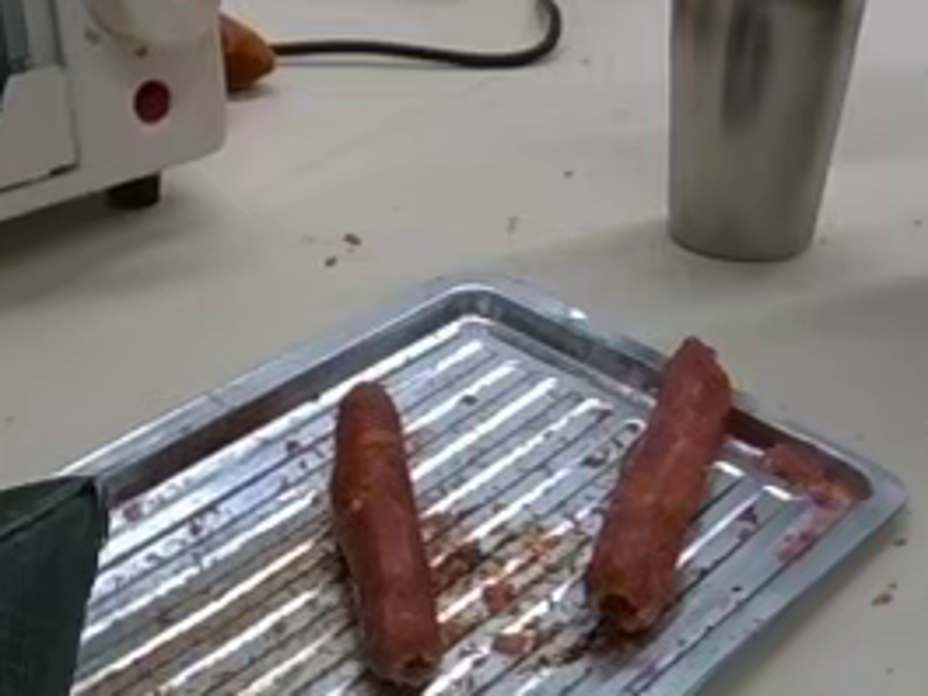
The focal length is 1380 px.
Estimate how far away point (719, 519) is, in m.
0.310
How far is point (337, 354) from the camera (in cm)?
35.5
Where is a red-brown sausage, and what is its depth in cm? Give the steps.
Pixel: (667, 470)
Endpoints: (622, 473), (702, 499)
Span in the image = √((702 - 622)² + (499 - 473)²) = 84 px
Real span ≈ 1.8 cm
Depth = focal length × real span / span in the image = 1380 × 1.8 / 84 = 29.6 cm
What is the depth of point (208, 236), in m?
0.450
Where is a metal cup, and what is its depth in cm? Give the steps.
Pixel: (761, 50)
Endpoints: (669, 100), (841, 106)
Span in the image = √((841 - 669)² + (106 - 100)²) = 172 px
Real span ≈ 5.3 cm
Depth = focal length × real span / span in the image = 1380 × 5.3 / 172 = 42.5 cm
